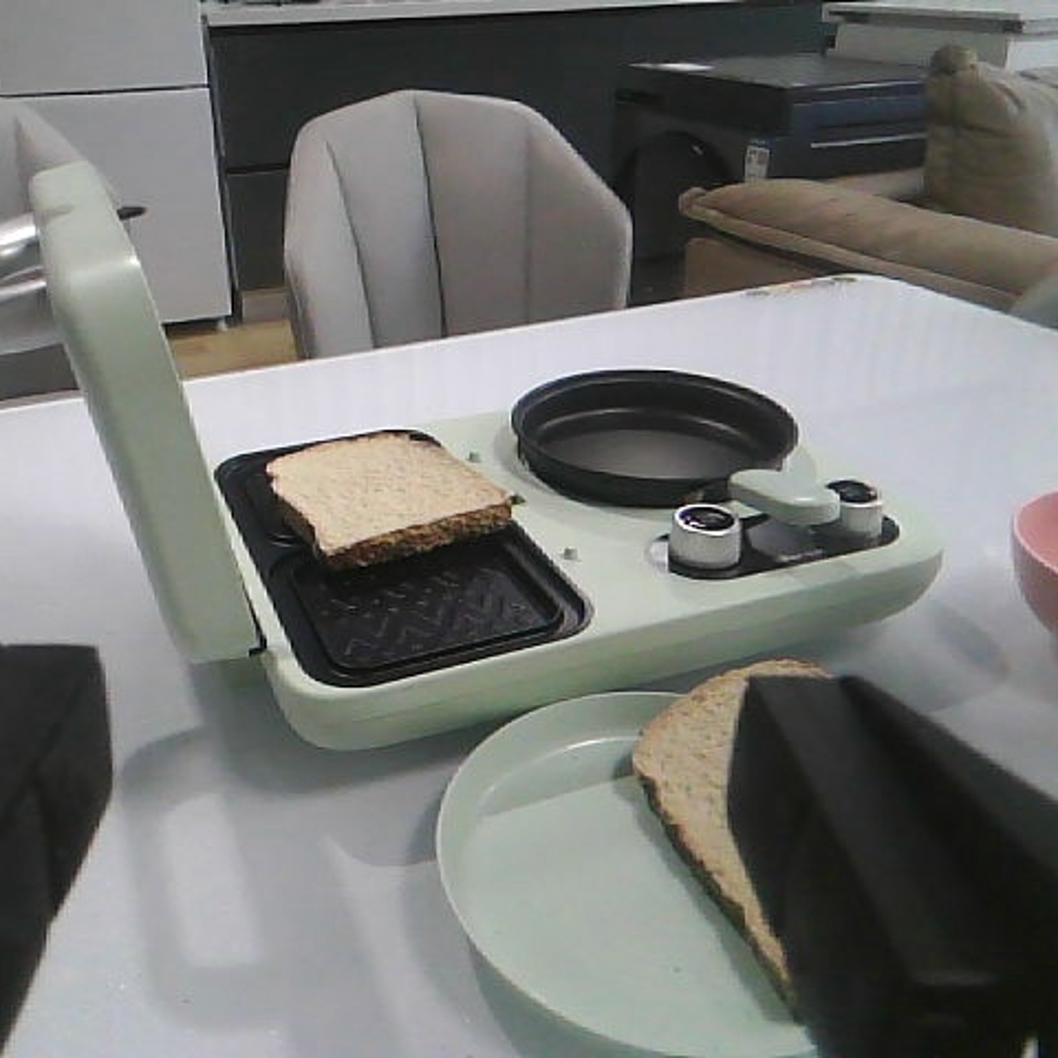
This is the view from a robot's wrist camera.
(1) Determine whether the lid seen at x=117, y=347 is narrower than 2.7 inches.
Solution: yes
(2) distance the green plate seen at x=567, y=882 and the lid seen at x=117, y=347
Tell me briefly.
Solution: The distance is about 10.3 inches.
